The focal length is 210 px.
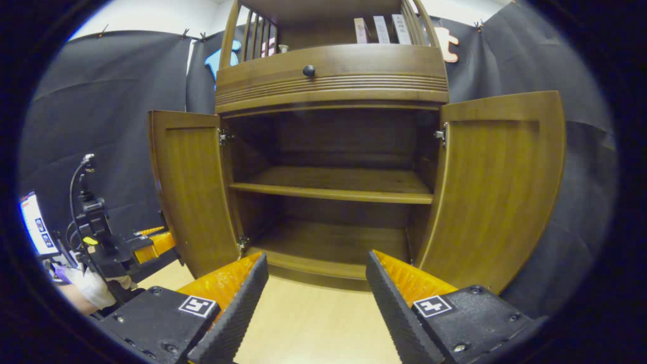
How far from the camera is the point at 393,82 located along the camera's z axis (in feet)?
1.130

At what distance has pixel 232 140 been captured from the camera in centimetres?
56.4

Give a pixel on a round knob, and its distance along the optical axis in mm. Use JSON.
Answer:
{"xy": [307, 71], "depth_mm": 366}

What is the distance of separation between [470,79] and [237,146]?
120.8cm

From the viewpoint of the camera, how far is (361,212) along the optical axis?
2.893ft

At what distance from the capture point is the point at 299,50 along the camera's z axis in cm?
37.1

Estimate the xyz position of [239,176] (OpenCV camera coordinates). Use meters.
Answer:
(-0.277, -0.022, 0.625)

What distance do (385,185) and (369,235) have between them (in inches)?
13.91

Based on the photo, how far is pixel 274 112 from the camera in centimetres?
44.6

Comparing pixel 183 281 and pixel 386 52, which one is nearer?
pixel 386 52

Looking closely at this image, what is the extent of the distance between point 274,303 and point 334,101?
0.652 m

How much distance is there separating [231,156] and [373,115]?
0.559 m

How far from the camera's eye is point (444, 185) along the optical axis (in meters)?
0.347

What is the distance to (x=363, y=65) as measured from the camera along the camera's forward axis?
349 millimetres

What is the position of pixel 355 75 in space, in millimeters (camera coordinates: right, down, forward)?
(69, -250, 361)

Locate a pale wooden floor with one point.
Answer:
(314, 336)

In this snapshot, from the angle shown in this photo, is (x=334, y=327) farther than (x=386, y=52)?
Yes

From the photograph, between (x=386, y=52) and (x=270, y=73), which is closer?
(x=386, y=52)

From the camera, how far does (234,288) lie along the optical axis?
0.297 ft

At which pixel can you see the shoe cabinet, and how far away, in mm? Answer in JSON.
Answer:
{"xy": [331, 104], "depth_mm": 397}
